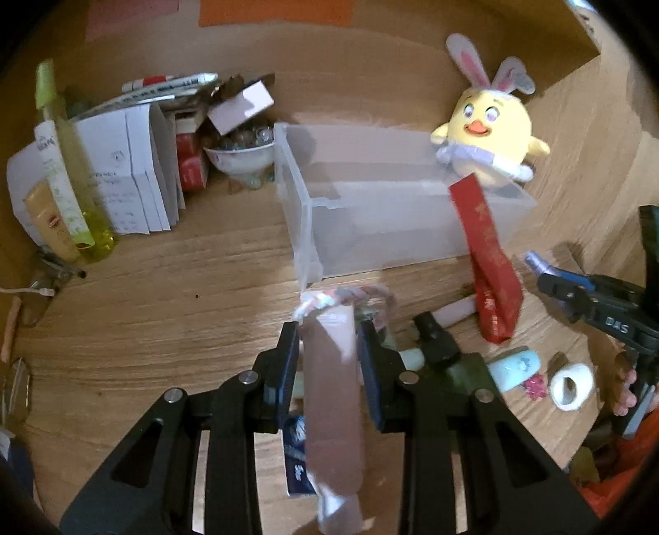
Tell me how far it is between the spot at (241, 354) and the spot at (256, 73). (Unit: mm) 339 mm
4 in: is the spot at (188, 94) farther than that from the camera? Yep
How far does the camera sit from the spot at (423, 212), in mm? 169 mm
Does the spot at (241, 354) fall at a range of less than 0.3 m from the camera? Yep
